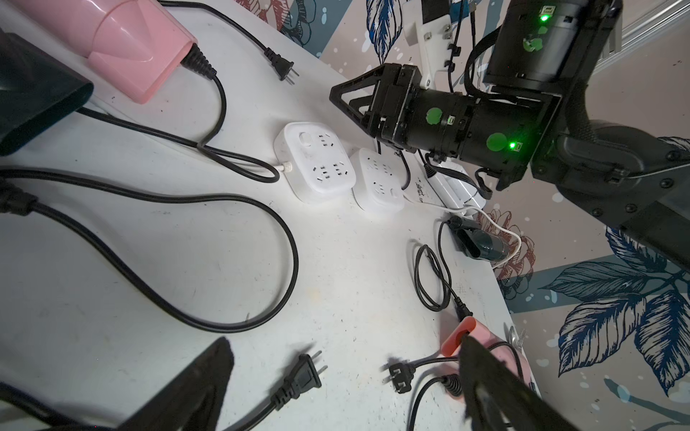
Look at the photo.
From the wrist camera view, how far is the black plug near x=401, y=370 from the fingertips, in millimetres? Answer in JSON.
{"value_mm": 233}

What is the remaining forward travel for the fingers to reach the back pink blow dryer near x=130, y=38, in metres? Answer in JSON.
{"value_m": 0.160}

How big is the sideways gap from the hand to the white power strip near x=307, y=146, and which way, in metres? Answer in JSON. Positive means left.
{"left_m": 0.044}

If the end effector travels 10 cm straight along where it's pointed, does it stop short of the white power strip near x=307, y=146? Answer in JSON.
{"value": true}

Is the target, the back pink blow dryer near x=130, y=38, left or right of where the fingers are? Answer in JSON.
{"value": "left"}

